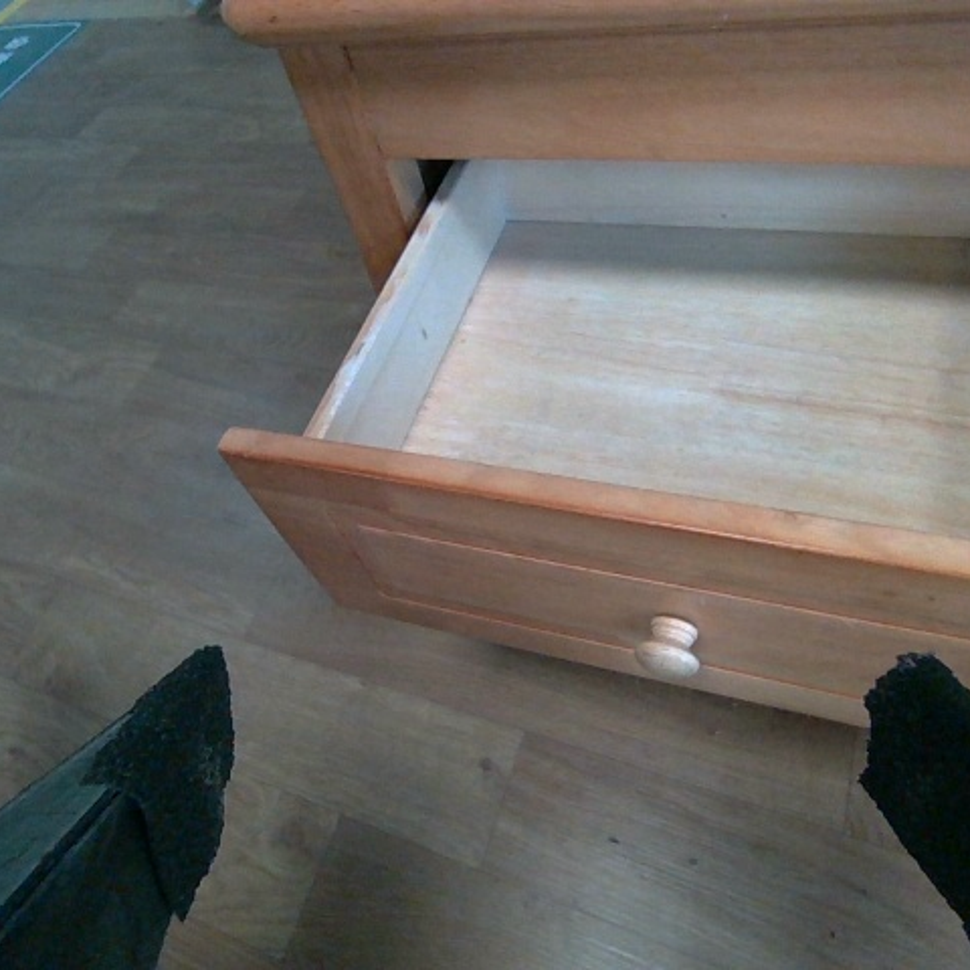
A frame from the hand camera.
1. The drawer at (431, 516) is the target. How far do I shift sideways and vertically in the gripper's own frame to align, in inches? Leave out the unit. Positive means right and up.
-1.0, -3.7
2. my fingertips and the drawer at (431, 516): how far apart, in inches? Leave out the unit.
8.5
